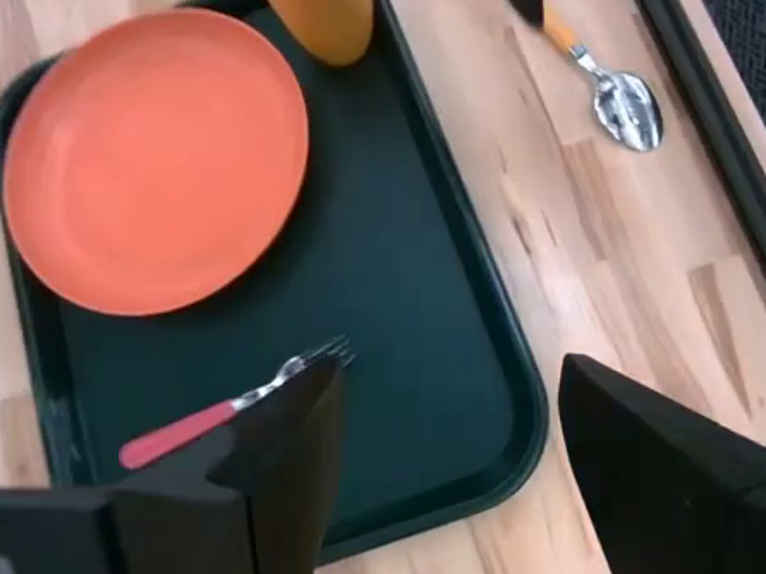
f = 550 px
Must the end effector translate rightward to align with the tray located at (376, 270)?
Nope.
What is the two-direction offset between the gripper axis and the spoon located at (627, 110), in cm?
Right 15.7 cm, up 3.3 cm.
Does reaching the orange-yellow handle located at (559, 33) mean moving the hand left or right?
Right.
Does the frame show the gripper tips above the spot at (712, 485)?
Yep.
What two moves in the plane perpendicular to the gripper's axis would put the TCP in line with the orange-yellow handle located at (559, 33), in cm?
Right 11.1 cm, up 8.7 cm.
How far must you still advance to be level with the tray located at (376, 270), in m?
About 0.289 m.
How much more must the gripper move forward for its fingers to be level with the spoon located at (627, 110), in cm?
About 32.5 cm.
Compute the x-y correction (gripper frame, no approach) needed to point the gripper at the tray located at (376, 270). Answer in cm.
Left 2.6 cm, down 7.8 cm.
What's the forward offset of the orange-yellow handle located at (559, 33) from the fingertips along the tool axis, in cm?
About 36.1 cm.
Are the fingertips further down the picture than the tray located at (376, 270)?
Yep.
